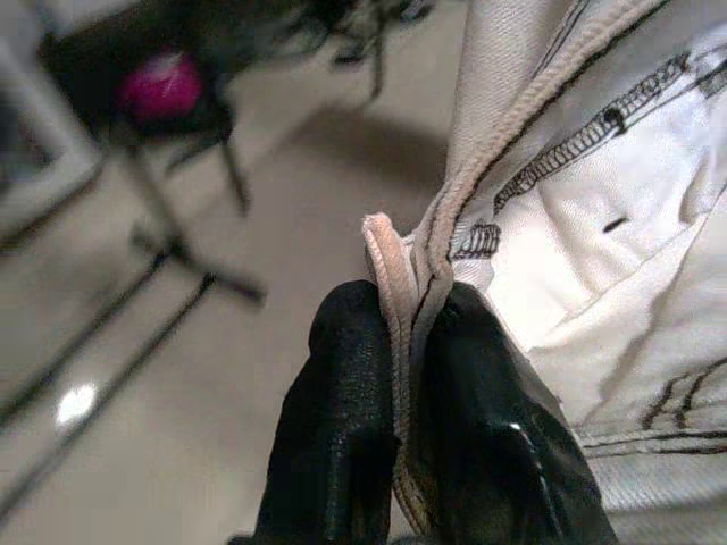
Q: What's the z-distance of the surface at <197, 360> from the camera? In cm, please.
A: 87.8 centimetres.
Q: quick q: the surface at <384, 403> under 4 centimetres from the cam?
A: No.
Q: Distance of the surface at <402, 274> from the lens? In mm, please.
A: 74 millimetres.
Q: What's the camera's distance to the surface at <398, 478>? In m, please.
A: 0.076 metres.
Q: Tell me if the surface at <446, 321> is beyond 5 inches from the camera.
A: No.
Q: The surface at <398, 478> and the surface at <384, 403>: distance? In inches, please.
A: 0.8 inches.
